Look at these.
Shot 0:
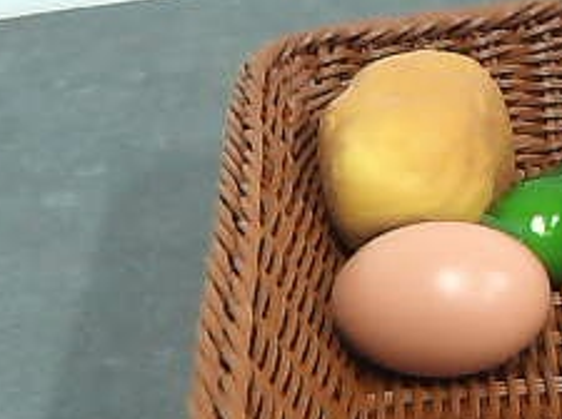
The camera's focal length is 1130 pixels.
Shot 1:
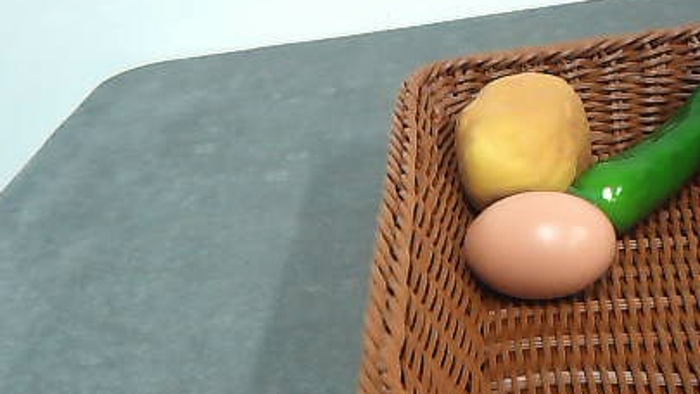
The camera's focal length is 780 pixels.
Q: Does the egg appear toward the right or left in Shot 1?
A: Right
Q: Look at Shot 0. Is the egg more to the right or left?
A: Right
